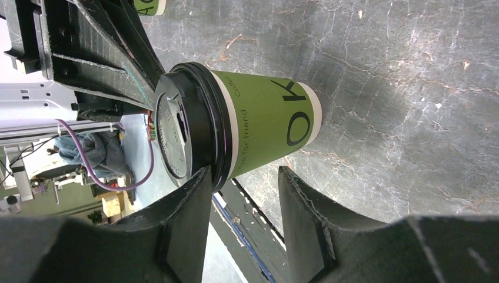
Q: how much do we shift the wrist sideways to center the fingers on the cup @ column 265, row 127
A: 1.2 centimetres to the right
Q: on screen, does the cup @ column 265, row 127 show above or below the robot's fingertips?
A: above
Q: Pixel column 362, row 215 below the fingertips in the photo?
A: yes
